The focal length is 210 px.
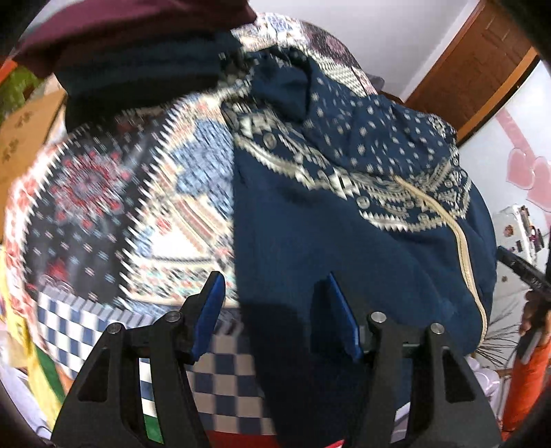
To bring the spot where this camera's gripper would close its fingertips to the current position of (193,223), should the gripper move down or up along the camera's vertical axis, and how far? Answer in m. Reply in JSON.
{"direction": "up", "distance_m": 0.035}

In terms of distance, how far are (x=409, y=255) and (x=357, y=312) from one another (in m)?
0.09

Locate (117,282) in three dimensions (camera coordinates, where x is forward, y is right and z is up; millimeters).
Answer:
(120, -119, -44)

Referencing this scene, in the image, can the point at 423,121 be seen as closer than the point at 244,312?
No

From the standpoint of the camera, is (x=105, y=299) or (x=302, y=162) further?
(x=302, y=162)

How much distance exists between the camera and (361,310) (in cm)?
7.9

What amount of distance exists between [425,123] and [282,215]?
1.096ft

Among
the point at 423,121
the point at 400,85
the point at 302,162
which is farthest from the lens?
the point at 400,85

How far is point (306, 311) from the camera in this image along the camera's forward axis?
119 mm

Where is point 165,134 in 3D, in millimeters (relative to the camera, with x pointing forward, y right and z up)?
(181, -113, 91)

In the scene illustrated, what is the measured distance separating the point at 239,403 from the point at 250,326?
0.05 m

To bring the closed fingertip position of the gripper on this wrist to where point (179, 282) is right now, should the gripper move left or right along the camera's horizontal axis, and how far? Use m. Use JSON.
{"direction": "left", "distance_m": 0.064}

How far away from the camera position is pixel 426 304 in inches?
4.46

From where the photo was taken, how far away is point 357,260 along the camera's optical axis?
135 mm

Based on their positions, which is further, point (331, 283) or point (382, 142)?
point (382, 142)

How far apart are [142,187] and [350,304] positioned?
17.8 centimetres

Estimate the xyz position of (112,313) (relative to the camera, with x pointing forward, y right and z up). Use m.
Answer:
(0.108, -0.119, -0.065)

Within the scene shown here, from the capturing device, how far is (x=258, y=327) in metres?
0.12

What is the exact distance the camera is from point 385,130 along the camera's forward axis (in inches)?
10.47

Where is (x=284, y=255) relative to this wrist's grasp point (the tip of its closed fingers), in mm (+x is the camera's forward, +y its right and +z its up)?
(5, 5, 14)

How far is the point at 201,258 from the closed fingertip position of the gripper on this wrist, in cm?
5.2

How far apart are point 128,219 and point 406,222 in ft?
0.80

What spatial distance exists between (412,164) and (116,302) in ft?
1.19

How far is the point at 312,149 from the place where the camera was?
8.09 inches

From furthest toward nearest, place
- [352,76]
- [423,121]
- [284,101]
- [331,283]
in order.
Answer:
[352,76], [423,121], [284,101], [331,283]

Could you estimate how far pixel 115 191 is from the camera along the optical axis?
15.4cm

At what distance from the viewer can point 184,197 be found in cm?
15.6
